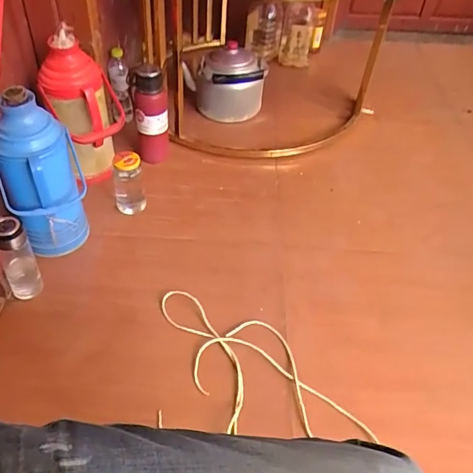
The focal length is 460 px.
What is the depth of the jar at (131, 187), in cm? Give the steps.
Edges: (124, 151), (132, 215)
Real size: about 15.7 cm
Apparent size = sqrt((132 - 124)^2 + (215 - 151)^2) = 64 px
Distance from the camera = focal length * real size / apparent size = 460 * 15.7 / 64 = 112.8 cm
